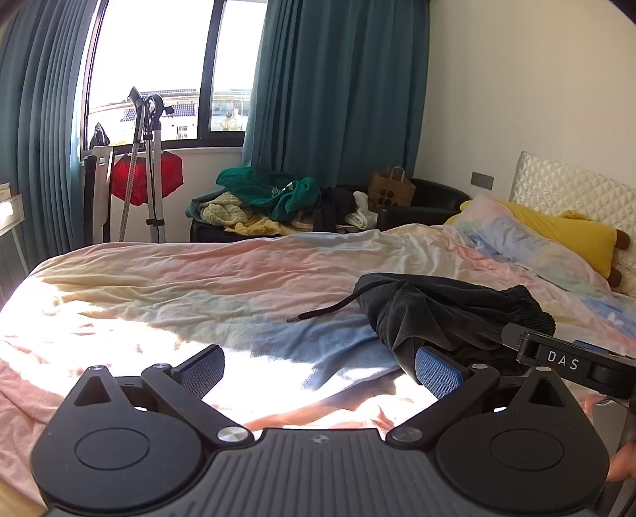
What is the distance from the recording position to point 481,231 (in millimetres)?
1090

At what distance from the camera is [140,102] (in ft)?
3.075

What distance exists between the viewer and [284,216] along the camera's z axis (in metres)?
1.544

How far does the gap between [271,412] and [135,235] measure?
5.565 feet

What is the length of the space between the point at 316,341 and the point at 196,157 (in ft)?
5.463

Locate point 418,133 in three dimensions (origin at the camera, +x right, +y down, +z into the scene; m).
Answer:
(0.775, -1.142, 2.075)

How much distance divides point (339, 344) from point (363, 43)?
6.948 ft

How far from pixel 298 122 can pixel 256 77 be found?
0.405m

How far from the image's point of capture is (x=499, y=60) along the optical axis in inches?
48.88

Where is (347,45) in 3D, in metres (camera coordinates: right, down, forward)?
(0.180, -1.573, 1.556)

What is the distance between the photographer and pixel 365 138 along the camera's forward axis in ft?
6.408

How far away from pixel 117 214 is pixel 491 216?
6.394 feet

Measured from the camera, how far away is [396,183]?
72.51 inches

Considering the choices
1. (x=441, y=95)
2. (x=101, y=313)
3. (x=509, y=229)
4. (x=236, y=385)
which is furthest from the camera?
(x=441, y=95)

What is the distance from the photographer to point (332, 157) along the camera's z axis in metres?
1.872

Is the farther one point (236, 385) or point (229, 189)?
point (229, 189)

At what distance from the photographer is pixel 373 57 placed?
1.680m

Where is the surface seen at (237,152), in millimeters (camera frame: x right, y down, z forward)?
(-528, -801, 1733)

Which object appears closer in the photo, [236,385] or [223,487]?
[223,487]

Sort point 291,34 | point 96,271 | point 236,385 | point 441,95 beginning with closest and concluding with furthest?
point 236,385
point 96,271
point 291,34
point 441,95

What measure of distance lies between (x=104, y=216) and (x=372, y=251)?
3.808 feet

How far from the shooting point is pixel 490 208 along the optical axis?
114.4 centimetres

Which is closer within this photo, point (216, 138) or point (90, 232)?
point (90, 232)
